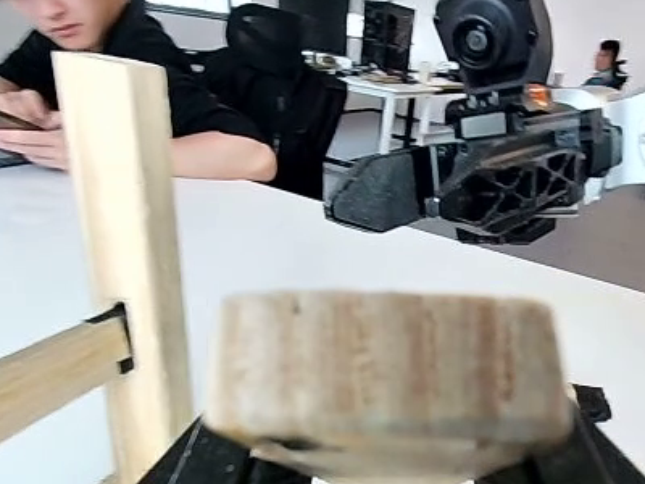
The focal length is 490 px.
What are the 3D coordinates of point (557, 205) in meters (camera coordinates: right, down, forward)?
(0.112, -0.018, 0.228)

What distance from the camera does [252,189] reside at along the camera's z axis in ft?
2.932

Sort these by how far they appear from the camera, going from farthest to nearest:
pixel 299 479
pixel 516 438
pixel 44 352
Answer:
1. pixel 44 352
2. pixel 299 479
3. pixel 516 438

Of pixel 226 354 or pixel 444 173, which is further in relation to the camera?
pixel 444 173

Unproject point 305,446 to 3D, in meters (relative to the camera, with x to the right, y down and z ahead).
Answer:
(-0.002, 0.025, 0.058)

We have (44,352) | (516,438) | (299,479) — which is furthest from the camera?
(44,352)

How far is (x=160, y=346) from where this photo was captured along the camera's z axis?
215 millimetres

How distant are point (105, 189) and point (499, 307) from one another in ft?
0.599

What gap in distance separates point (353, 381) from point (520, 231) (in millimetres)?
198

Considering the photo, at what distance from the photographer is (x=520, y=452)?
56mm

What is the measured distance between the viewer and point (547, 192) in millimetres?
220

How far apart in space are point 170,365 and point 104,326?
31 millimetres

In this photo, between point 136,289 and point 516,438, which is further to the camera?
point 136,289

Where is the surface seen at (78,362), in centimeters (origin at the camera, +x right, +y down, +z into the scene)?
(-9.4, 4.7, 19.6)

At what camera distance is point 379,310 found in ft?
0.192

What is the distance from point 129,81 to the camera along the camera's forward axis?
0.185 metres

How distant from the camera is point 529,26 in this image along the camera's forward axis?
206 millimetres

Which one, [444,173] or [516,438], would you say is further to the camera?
[444,173]

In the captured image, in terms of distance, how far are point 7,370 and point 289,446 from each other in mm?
157

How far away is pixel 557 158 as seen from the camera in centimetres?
21.7

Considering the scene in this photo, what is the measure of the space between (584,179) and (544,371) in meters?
0.214

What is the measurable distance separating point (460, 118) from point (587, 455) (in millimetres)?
194

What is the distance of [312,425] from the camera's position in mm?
55
